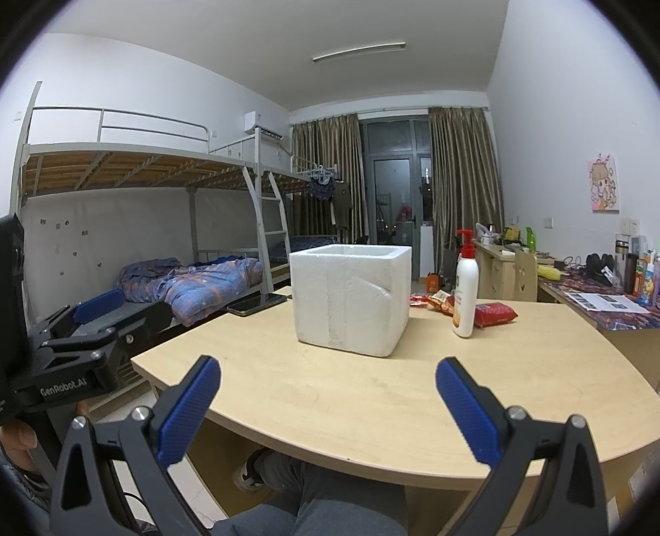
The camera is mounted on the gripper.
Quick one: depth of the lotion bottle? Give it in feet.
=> Depth: 1.3 ft.
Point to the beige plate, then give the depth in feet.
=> I can't see the beige plate here.
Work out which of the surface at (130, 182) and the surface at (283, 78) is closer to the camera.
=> The surface at (130, 182), by the look of it.
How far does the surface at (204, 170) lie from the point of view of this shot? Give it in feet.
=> Depth: 6.1 ft.
